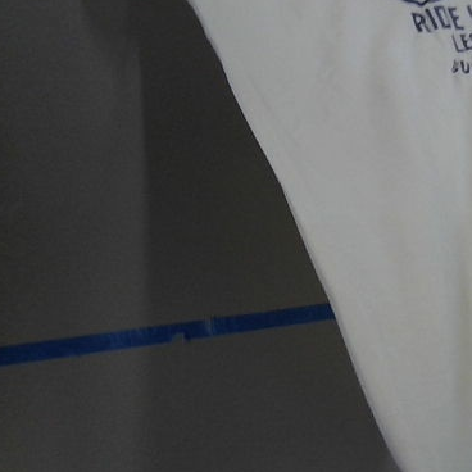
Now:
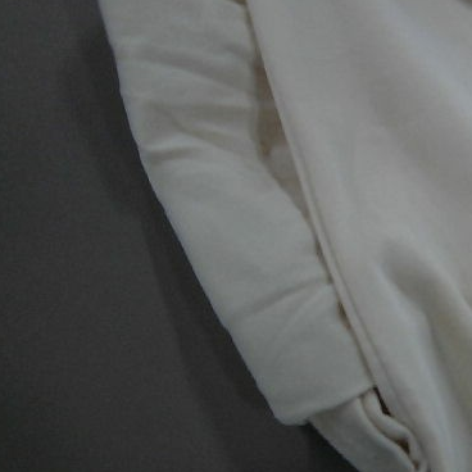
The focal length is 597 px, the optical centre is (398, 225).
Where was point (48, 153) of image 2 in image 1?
out of view
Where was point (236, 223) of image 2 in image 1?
out of view
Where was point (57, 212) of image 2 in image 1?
out of view
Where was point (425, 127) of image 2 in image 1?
out of view
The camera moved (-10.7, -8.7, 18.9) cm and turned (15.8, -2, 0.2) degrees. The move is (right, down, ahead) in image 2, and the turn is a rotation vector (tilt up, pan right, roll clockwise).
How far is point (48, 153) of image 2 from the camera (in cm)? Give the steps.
Match in image 1: out of view, so can't triangulate
Depth ≈ 16.9 cm
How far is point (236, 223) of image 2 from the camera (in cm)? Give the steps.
Match in image 1: out of view, so can't triangulate
Depth ≈ 16.1 cm
